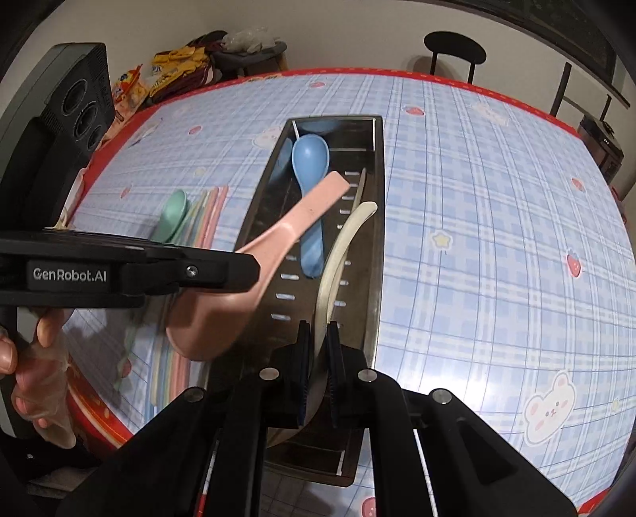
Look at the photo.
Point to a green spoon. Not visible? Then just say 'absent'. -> (172, 214)
